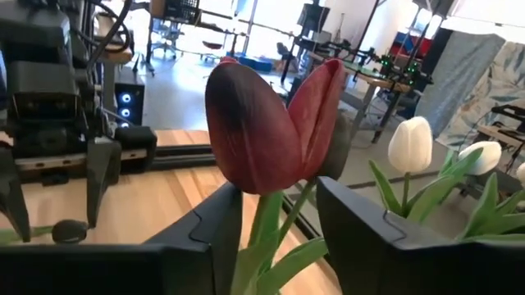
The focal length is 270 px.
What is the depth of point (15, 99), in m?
0.218
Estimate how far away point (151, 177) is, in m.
0.559
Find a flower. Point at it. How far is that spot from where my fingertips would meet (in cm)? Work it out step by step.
Where the fingertips would meet: pixel (286, 190), depth ≈ 10.9 cm
Flower: pixel (411, 142), depth ≈ 21.4 cm
Ahead = object depth − fingertip depth = 21.4 − 10.9 = 10.5 cm
Right of the fingertips ≈ 11.1 cm
Down from the fingertips ≈ -2.1 cm
Total distance = √(ahead² + right² + down²) = √(10.5² + 11.1² + (-2.1)²) = 15.4 cm
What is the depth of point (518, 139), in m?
2.015
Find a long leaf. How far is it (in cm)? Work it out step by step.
Position in the image: (312, 250)
Opposite edges: (283, 257), (296, 274)
Apparent size = √((296 − 283)² + (274 − 257)²) = 21 px
True size ≈ 1.3 cm
Depth = focal length × true size ÷ apparent size = 270 × 1.3 ÷ 21 = 16.7 cm
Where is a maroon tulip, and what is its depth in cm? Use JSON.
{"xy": [271, 140], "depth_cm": 9.3}
